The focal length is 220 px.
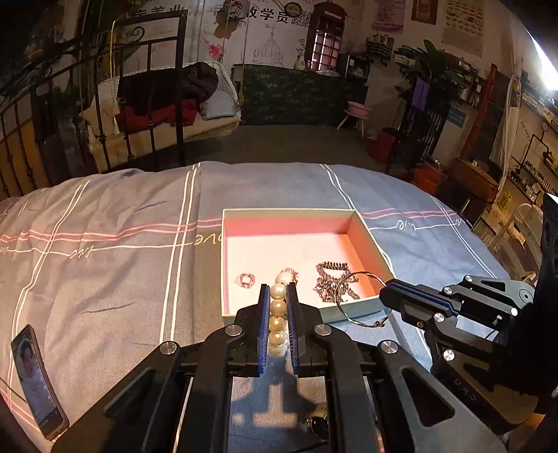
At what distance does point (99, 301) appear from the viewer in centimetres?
19.8

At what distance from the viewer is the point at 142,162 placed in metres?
1.11

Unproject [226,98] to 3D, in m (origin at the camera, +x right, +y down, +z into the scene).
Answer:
(-0.386, -1.006, 1.315)

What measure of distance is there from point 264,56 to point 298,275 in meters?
2.88

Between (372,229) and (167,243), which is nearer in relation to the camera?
(167,243)

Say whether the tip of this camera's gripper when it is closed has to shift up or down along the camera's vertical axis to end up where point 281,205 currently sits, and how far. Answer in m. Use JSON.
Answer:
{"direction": "up", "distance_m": 0.086}

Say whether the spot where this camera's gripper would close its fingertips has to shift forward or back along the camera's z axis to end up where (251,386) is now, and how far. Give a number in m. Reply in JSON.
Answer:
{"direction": "forward", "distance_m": 0.037}

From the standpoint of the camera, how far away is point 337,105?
8.166 ft

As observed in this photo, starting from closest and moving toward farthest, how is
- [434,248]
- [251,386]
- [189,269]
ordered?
[251,386] → [189,269] → [434,248]

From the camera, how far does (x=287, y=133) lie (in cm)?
218.0

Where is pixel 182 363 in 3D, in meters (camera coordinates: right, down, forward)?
(-0.036, 0.048, 0.064)

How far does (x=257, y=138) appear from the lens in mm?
1961

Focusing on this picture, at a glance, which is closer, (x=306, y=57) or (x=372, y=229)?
(x=372, y=229)

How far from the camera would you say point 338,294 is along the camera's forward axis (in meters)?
0.26

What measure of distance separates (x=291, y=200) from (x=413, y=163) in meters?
2.33

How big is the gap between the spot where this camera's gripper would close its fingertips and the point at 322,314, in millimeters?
99

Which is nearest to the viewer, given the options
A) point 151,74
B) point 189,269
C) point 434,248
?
point 189,269

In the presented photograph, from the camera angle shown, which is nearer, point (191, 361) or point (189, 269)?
point (191, 361)

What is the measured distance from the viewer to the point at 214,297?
24.0 centimetres

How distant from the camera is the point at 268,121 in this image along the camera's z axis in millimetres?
2292

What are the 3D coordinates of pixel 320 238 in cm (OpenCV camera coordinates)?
(6.5, 0.6, 32.9)

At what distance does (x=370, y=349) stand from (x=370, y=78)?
3634 millimetres

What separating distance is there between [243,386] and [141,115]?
1.53 m

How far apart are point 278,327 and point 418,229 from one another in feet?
1.36

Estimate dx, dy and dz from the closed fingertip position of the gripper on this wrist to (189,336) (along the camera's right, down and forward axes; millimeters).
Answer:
(-98, 77, 71)

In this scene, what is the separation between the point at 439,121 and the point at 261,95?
2162mm

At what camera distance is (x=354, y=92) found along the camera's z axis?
8.072 feet
